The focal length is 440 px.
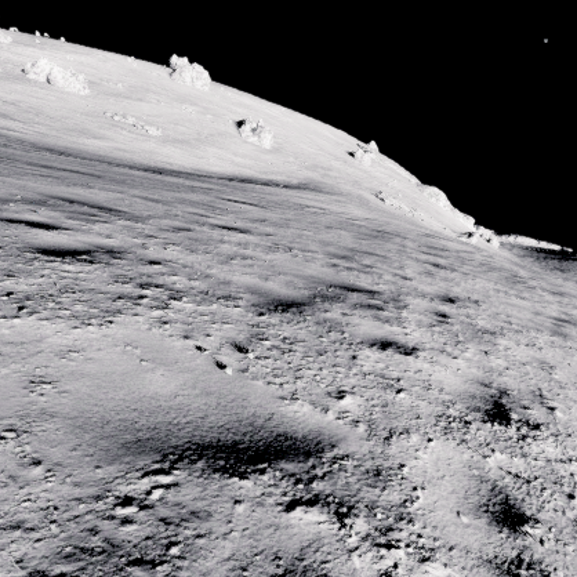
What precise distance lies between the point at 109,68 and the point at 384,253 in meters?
71.2

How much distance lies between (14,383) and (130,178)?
1217cm

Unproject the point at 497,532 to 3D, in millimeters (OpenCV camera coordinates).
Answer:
(1013, 1176, 2125)

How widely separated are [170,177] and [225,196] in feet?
18.7

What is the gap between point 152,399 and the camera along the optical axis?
2357mm

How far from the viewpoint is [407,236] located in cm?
1666

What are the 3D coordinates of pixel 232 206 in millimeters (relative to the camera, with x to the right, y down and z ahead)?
(-1491, -2215, 11890)

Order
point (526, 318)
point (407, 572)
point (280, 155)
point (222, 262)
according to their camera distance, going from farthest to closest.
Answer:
point (280, 155), point (526, 318), point (222, 262), point (407, 572)

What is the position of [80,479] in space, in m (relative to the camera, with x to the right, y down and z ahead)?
(-0.80, 0.74, 1.73)

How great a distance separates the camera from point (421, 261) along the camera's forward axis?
11227 millimetres

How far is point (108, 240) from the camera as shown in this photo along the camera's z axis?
16.9ft

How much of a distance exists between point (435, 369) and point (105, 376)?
2.83 meters

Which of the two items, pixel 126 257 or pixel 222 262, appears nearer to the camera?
pixel 126 257

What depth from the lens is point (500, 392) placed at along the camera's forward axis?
13.0ft

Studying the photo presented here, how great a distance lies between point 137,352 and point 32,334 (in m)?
0.60

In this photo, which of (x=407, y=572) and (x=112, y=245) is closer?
(x=407, y=572)

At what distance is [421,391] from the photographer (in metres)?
3.44

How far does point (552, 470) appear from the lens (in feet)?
9.51

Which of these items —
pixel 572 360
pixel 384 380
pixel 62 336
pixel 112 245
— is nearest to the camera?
pixel 62 336

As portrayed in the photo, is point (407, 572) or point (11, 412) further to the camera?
point (11, 412)

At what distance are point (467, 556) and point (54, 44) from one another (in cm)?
8610

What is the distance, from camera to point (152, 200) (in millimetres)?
9099

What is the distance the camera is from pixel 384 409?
2.96 meters
